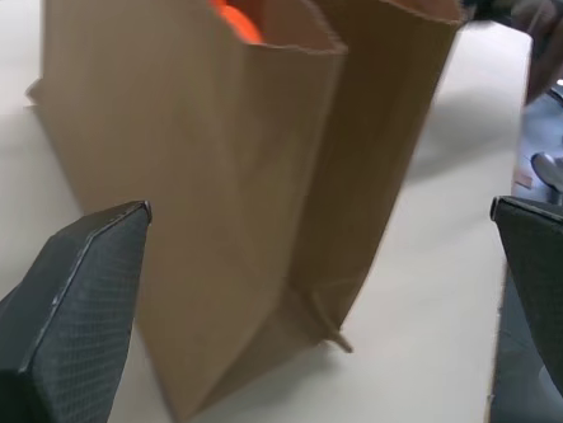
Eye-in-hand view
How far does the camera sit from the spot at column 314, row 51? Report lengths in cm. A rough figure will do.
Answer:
around 10 centimetres
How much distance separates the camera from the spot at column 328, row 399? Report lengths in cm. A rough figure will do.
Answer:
around 22 centimetres
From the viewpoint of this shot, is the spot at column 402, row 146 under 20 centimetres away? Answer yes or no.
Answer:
yes
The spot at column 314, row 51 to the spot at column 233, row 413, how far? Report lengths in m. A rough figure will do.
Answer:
around 0.15 metres
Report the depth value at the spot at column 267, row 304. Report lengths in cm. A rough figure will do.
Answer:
around 14 centimetres
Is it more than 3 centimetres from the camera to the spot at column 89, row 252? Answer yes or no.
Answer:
yes
